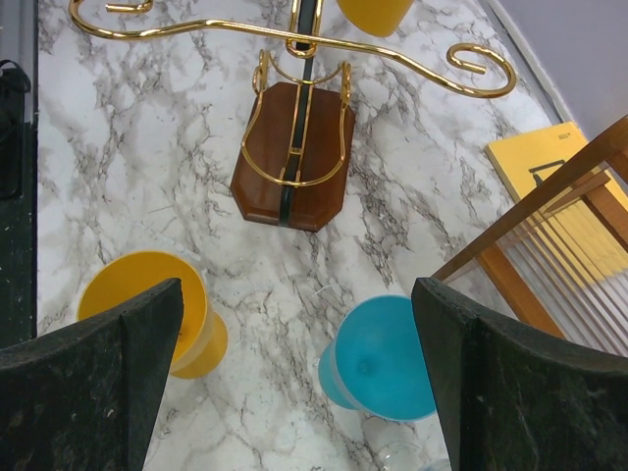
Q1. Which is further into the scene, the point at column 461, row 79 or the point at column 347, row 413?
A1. The point at column 461, row 79.

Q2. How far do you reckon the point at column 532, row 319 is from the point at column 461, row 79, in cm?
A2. 43.3 centimetres.

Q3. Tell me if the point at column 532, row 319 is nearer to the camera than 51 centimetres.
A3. Yes.

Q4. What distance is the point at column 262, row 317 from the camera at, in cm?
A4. 42.2 centimetres.

